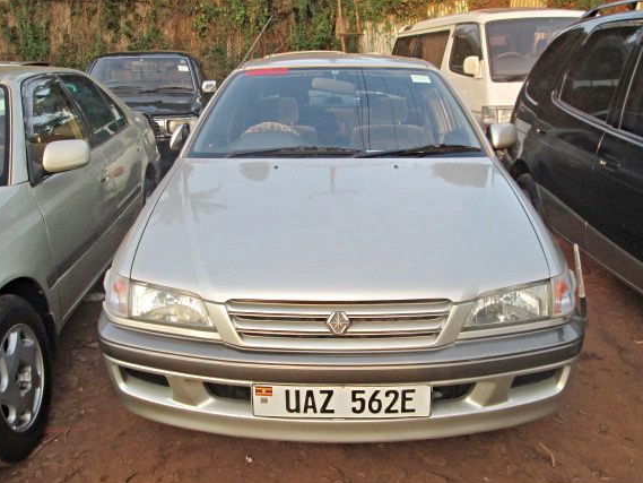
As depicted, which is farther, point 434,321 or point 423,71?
point 423,71

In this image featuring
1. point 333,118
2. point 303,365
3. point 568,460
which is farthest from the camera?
point 333,118

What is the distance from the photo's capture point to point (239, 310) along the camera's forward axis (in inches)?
85.5

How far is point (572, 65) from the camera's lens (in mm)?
4475

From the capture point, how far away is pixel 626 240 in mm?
3491

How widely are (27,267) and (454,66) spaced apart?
6694mm

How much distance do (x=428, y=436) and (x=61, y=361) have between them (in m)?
2.11

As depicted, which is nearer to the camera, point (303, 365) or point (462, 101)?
point (303, 365)

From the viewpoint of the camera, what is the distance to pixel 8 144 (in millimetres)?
3008

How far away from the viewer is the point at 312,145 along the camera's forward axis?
3312mm

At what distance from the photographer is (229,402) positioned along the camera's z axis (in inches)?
88.4

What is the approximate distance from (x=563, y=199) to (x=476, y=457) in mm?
2210

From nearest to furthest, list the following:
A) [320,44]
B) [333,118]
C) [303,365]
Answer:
[303,365] → [333,118] → [320,44]

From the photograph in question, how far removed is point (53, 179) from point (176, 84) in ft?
18.1

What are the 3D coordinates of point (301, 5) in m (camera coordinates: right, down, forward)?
(-0.53, -6.18, 16.92)

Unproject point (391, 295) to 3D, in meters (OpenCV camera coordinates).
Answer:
(0.23, 0.18, 2.15)

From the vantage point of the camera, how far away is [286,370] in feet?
6.96

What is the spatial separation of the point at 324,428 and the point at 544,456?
100 cm

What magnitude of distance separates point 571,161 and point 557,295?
2.06 m

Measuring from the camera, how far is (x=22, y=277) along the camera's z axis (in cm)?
266

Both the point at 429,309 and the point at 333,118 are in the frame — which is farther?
the point at 333,118

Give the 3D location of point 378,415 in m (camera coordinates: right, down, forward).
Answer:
(0.19, 0.59, 2.18)

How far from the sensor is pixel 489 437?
271cm
